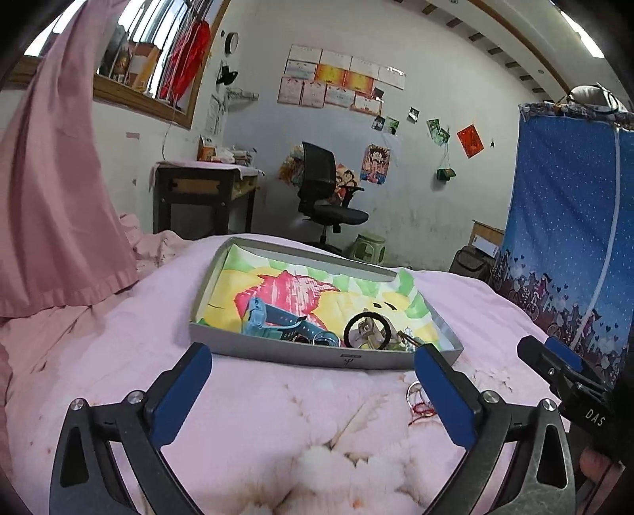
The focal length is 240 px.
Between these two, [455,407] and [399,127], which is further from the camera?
[399,127]

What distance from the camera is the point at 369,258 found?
2.154m

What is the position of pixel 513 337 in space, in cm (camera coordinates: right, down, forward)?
(43.5, 13.3, 38.5)

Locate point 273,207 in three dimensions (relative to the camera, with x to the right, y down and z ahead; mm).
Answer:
(-366, -621, 2138)

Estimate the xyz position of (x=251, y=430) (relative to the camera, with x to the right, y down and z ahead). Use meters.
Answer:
(-0.044, 0.108, 0.143)

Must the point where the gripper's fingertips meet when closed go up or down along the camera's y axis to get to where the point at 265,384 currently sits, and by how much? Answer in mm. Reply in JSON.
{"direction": "down", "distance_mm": 60}

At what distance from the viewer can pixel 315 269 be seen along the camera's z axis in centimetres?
46.5

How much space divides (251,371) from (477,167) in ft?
9.969

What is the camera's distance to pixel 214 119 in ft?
4.727

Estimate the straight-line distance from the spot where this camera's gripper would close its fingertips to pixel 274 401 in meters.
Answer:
0.091

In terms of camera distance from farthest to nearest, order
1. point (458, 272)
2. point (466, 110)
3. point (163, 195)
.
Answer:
point (466, 110), point (458, 272), point (163, 195)

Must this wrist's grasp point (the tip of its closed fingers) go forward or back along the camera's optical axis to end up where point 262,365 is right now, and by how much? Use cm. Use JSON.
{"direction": "forward", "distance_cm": 8.6}

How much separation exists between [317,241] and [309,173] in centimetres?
73.6

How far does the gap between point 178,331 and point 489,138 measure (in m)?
3.330

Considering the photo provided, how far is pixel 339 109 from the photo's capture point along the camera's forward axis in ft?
6.015

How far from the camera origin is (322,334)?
0.892ft

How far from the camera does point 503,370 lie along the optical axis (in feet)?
0.942

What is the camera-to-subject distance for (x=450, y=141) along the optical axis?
2003 mm

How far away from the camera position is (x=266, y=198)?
209.8 cm

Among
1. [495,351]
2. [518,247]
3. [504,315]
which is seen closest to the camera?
[495,351]

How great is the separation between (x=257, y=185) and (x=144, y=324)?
80.35 inches

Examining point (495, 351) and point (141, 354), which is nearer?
point (141, 354)

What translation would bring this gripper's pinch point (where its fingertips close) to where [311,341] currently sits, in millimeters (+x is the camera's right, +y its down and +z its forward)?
(-2, 39, 141)

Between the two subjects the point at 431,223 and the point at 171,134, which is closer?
the point at 171,134

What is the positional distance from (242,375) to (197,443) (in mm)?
86

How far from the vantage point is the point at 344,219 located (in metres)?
1.728

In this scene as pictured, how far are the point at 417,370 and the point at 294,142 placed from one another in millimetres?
2210
